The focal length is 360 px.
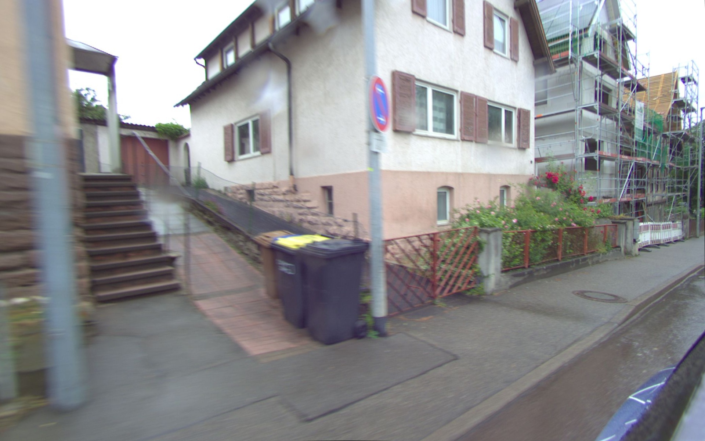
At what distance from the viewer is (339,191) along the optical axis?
8.68 metres

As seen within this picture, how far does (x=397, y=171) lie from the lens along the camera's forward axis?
26.9 feet

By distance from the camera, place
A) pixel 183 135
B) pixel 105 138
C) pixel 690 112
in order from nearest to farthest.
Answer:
pixel 105 138, pixel 183 135, pixel 690 112

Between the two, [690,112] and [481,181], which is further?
[690,112]

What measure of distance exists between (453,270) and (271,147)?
6.90 metres

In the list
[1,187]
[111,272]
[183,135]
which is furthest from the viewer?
[183,135]

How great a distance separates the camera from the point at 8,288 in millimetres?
4056

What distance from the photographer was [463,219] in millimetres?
7577

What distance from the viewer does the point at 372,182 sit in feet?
25.8

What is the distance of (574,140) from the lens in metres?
16.6

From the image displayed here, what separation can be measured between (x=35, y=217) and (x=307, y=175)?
19.9 feet

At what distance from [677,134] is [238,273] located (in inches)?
1300

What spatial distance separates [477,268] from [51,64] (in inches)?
229

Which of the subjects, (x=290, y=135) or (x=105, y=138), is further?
(x=105, y=138)

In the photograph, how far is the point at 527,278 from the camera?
695 centimetres

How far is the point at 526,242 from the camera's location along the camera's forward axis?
7.13m

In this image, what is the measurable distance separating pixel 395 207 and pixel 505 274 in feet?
9.04

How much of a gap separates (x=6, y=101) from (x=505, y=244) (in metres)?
7.43

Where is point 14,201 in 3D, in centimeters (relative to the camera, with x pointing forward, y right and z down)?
(405, -370, -16)

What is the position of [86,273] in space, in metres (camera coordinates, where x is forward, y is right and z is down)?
(4.81, -3.44, 0.73)

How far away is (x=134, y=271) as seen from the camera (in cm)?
525

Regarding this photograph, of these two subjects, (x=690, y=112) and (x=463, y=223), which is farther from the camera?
(x=690, y=112)

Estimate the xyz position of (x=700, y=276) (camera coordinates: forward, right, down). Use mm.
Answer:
(8916, 8627, 1421)
